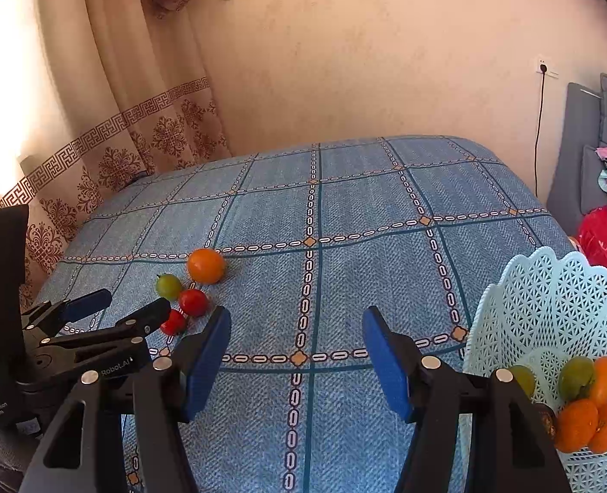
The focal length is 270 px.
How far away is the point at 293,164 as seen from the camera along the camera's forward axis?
43.6 cm

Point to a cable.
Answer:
(542, 68)

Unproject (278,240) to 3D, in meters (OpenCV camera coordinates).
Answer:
(-0.028, -0.006, 0.292)

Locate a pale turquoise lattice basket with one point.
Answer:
[555, 307]

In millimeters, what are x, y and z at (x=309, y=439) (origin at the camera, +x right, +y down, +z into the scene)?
(5, 129, 142)

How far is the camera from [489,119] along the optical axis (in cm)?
84.7

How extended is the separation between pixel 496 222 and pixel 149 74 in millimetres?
879

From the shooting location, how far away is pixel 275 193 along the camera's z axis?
36.7 centimetres

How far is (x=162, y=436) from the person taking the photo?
45mm

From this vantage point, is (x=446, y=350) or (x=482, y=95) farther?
(x=482, y=95)

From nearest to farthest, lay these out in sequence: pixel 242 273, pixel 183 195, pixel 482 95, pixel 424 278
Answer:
1. pixel 424 278
2. pixel 242 273
3. pixel 183 195
4. pixel 482 95

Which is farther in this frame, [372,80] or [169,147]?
[372,80]

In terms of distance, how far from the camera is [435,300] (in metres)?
0.197

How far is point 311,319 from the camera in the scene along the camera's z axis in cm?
21.5

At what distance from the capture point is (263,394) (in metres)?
0.172

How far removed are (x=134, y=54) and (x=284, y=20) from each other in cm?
56.7

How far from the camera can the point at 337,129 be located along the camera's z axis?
3.364ft

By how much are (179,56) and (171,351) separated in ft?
3.568

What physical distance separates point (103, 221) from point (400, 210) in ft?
1.712
